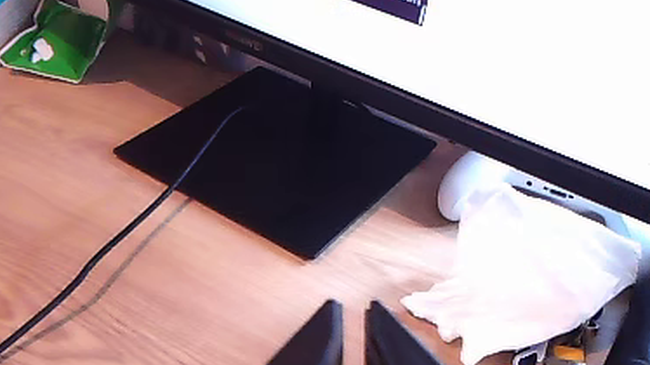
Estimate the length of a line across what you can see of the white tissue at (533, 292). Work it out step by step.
True size: about 8.8 cm
Endpoints: (457, 242), (580, 324)
Size in pixels = sqrt((580 - 457)^2 + (324 - 242)^2) = 148 px
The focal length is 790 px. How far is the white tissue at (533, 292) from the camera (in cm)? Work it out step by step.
Depth = focal length * true size / size in pixels = 790 * 8.8 / 148 = 47.0 cm
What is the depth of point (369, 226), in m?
0.57
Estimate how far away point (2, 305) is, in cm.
46.7
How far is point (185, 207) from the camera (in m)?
0.56
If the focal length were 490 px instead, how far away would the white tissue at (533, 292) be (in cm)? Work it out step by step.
Depth = focal length * true size / size in pixels = 490 * 8.8 / 148 = 29.1 cm
